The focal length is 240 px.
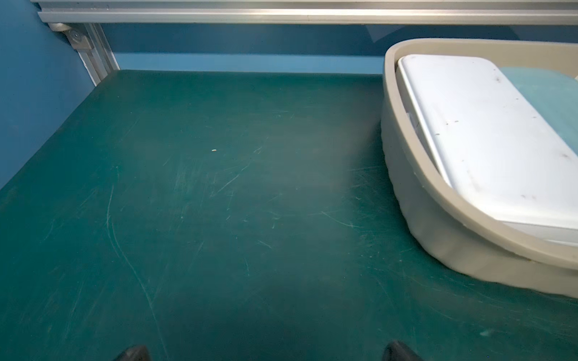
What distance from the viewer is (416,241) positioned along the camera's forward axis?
0.637 feet

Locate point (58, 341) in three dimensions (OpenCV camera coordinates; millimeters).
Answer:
(-145, 95, 133)

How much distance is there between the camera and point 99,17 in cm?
30.2

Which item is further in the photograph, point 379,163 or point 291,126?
point 291,126

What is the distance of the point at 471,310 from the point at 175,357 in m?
0.190

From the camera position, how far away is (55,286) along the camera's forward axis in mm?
154

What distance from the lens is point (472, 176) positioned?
0.170m

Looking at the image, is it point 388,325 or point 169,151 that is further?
point 169,151

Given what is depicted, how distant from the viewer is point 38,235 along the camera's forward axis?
17.9cm

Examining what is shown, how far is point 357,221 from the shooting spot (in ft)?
0.668

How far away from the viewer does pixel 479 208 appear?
0.154m

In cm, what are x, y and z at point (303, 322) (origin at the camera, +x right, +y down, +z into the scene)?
(0.9, 8.6, 15.1)

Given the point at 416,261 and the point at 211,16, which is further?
the point at 211,16

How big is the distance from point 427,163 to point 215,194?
0.539 feet

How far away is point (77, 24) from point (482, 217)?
483 millimetres

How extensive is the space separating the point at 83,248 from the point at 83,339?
6.8 cm

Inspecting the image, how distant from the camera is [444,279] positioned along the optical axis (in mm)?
176

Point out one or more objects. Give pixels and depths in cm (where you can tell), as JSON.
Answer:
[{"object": "white pencil case", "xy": [487, 144], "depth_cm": 19.1}, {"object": "storage box", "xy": [412, 208], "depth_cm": 18.7}, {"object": "teal pencil case", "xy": [570, 105]}]
